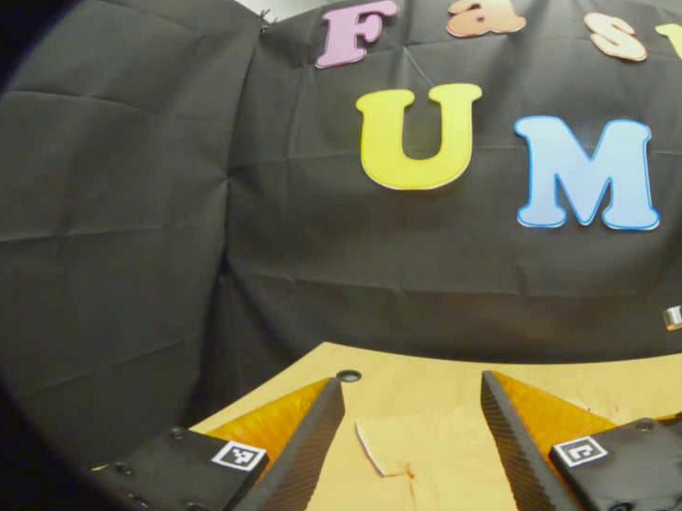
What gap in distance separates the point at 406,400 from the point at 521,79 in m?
1.003

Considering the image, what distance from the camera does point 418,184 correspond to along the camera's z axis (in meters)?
0.765

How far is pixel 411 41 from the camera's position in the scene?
759 millimetres

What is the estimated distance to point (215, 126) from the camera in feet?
3.376

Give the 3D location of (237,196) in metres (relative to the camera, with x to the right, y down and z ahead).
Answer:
(-0.388, -0.235, 1.045)

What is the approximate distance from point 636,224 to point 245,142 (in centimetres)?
130.1

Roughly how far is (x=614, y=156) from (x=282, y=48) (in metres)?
1.333

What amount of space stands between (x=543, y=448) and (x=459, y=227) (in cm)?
70.7

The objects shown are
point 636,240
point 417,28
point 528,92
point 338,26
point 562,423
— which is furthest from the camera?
point 338,26

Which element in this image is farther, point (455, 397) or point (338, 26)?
point (338, 26)

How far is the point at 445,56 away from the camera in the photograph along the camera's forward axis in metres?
0.713

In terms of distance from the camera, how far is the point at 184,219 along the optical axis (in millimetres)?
956

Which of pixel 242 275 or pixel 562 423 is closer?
pixel 562 423

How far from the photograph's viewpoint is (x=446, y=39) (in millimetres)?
707

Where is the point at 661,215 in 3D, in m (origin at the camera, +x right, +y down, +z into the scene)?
(0.801, -0.111, 0.428)

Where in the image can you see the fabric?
(429, 479)

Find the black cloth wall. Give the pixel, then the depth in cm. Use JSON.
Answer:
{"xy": [184, 208], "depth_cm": 95.3}

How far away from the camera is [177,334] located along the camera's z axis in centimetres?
89.7

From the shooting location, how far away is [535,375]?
529 millimetres
